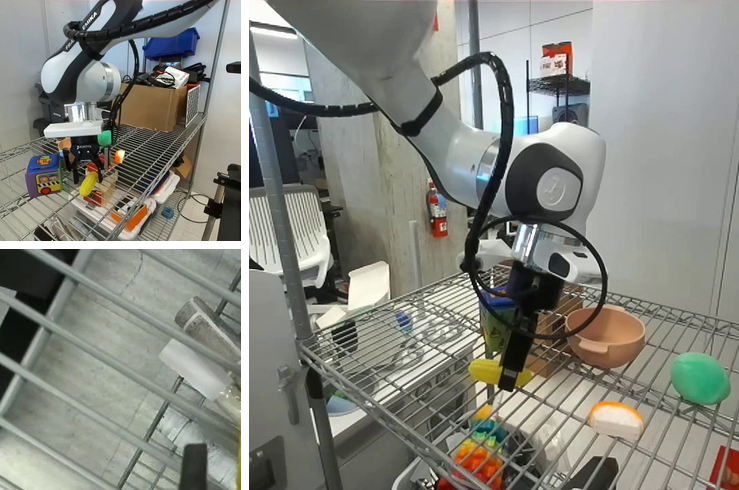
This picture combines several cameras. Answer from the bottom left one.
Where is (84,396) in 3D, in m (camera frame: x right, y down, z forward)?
(-0.062, 0.049, 0.948)

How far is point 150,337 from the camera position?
91.2 cm

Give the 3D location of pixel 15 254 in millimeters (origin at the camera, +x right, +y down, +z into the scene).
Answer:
(-133, -150, 739)

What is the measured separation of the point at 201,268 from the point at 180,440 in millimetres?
309

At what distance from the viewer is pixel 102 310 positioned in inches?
37.04

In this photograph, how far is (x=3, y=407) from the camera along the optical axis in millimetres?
209

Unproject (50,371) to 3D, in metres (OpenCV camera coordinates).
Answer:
(-0.122, 0.006, 0.967)

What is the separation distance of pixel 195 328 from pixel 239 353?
0.226 feet

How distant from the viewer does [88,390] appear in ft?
3.098

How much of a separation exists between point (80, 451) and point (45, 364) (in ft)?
0.544

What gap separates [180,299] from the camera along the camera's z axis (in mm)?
898

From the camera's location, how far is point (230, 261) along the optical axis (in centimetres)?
86.5

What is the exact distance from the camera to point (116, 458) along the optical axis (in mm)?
921

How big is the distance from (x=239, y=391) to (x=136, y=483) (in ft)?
0.872

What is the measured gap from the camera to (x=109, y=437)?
92.8 cm

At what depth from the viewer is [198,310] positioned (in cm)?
71.1

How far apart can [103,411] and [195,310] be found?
30.4 cm
